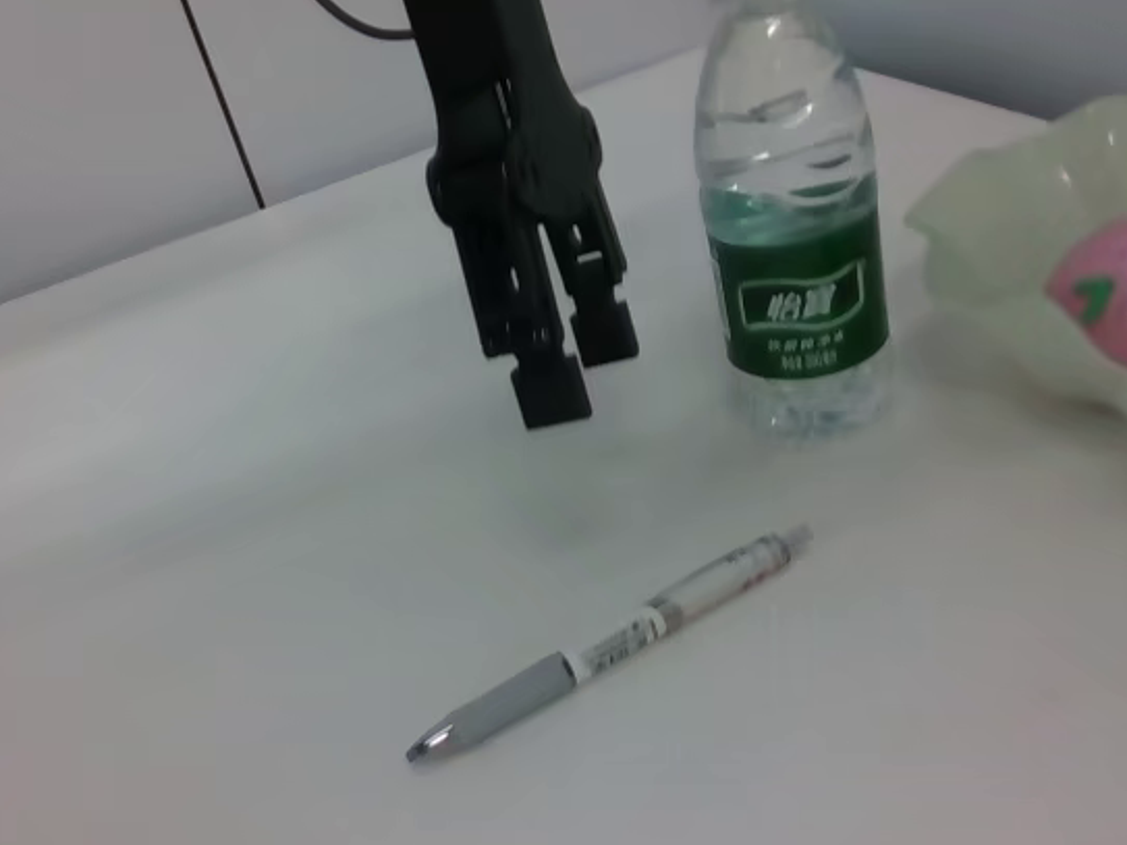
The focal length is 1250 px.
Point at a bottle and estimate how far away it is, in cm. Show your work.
Pixel: (793, 237)
Opposite edges: (697, 196), (877, 181)
Apparent size = √((877 - 697)² + (196 - 181)²) = 181 px
Physical size ≈ 6.0 cm
Distance from the camera = focal length · physical size / apparent size = 1250 · 6.0 / 181 = 41.4 cm
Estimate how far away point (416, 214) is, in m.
0.79
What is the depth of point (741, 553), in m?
0.41
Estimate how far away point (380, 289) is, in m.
0.70
